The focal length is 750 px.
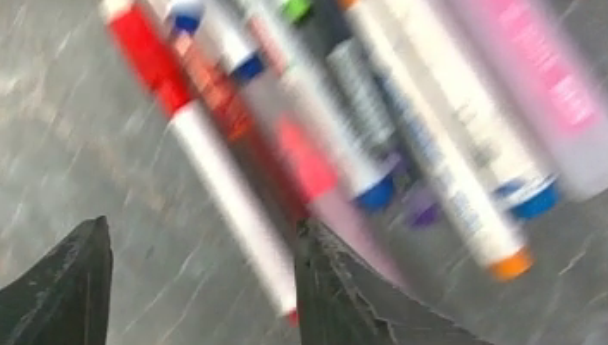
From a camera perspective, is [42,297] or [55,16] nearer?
[42,297]

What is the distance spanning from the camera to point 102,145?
222 millimetres

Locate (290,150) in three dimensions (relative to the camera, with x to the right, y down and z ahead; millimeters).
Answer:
(-5, -6, 222)

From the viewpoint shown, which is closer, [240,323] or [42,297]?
[42,297]

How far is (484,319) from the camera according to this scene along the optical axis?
233 millimetres

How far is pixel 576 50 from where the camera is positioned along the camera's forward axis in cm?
23.8

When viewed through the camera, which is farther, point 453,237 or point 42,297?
point 453,237

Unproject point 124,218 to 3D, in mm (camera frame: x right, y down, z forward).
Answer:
(-55, 14, 222)

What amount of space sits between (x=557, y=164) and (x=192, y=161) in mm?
107

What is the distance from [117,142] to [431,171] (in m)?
0.10

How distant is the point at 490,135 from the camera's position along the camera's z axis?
22.1cm

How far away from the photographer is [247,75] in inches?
8.71

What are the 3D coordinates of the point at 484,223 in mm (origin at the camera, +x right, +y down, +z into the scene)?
(51, 14, 223)

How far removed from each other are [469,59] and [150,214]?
0.10 m

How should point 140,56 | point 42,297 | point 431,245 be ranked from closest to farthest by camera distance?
point 42,297 → point 140,56 → point 431,245

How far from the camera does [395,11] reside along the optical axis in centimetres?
22.0

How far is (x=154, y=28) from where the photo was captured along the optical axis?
215 millimetres

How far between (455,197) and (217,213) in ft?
0.23

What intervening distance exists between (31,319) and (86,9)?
0.15 m

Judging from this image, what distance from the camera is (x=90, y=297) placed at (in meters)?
0.11

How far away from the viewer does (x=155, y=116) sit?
22.4 centimetres

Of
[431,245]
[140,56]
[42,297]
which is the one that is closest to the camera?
[42,297]

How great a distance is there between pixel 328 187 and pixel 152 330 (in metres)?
0.07
